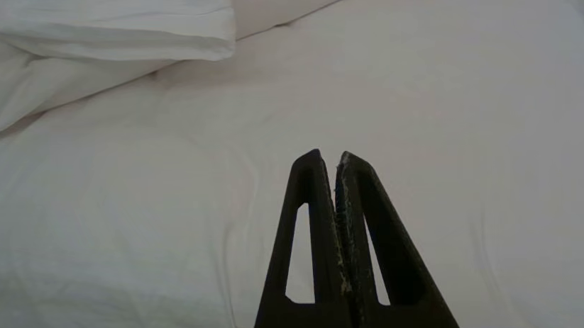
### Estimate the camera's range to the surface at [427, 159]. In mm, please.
Its depth is about 388 mm.

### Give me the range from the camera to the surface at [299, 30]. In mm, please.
577 mm, roughly.

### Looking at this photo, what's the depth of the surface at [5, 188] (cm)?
Estimated at 39.3 cm.

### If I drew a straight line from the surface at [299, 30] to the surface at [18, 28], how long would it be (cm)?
approx 30.2 cm

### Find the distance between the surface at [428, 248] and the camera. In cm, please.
32.4 cm.

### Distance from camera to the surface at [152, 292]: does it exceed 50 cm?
No

